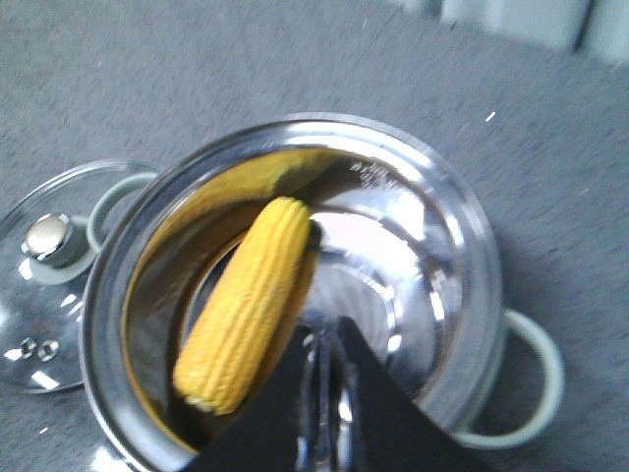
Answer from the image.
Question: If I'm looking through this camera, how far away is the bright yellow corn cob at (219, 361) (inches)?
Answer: 11.6 inches.

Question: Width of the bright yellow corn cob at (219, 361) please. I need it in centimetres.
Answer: 5.0 centimetres.

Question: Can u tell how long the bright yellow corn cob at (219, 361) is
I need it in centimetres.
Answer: 15.8 centimetres.

